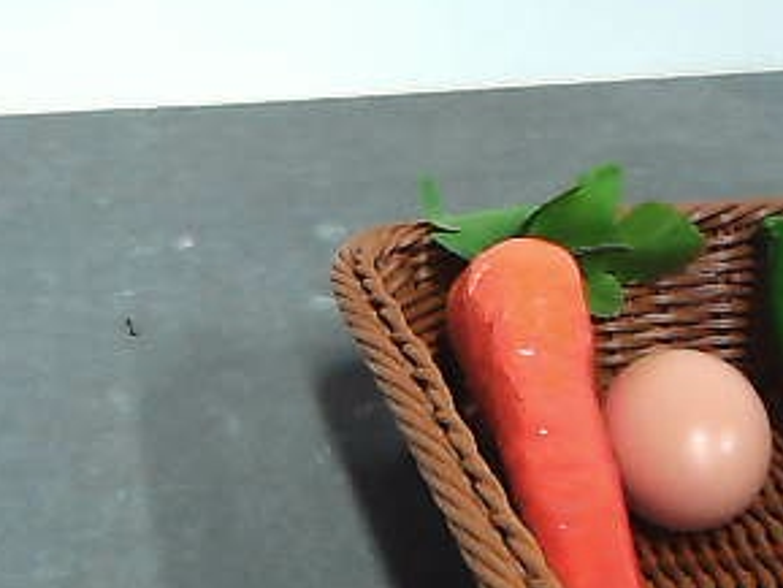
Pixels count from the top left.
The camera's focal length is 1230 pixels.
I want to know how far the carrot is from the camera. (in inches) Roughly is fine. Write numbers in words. Thirteen inches
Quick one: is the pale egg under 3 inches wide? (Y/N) Y
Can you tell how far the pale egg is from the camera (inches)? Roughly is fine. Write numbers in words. Twelve inches
